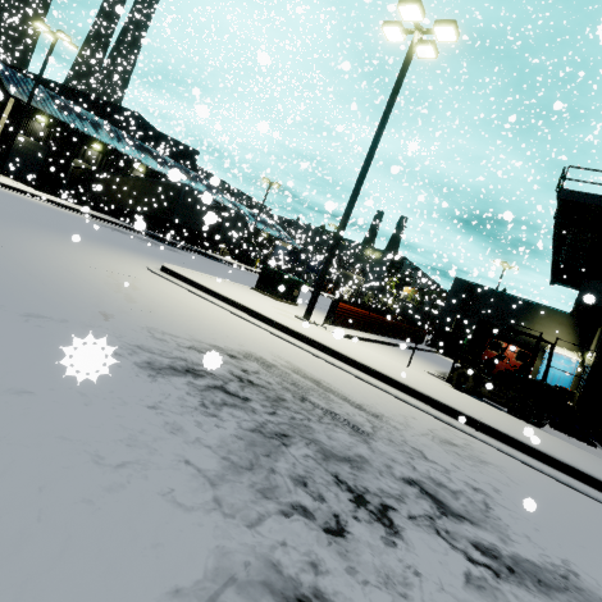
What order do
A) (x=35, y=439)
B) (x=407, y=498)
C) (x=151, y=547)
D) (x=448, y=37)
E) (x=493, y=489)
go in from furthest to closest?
(x=448, y=37), (x=493, y=489), (x=407, y=498), (x=35, y=439), (x=151, y=547)

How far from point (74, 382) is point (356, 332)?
13.2 m

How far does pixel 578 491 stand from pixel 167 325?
6.87 m

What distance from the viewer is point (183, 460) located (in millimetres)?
3042

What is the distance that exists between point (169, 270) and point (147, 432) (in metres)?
9.87

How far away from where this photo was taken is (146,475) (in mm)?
2702

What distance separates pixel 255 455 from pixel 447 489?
7.27ft

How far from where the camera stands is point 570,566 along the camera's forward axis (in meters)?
3.79

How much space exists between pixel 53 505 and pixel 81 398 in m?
1.28

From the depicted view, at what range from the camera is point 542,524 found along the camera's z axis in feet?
14.9

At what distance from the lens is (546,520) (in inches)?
185

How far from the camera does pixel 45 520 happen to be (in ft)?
6.82

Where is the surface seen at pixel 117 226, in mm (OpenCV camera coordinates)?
(-12386, -5165, 27785)

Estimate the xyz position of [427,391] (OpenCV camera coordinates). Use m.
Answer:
(2.54, 1.78, 8.33)

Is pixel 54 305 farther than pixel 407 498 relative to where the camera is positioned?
Yes

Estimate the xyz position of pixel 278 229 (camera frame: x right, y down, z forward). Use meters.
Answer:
(-3.78, -12.52, 70.32)

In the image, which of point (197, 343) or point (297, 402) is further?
point (197, 343)

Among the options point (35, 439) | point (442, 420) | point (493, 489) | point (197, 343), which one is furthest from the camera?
point (442, 420)

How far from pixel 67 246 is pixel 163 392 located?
8.61 metres

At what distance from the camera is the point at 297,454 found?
12.8 ft

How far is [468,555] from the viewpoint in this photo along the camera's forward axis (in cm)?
330

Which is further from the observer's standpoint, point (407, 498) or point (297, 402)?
point (297, 402)

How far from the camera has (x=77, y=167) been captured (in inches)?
1456
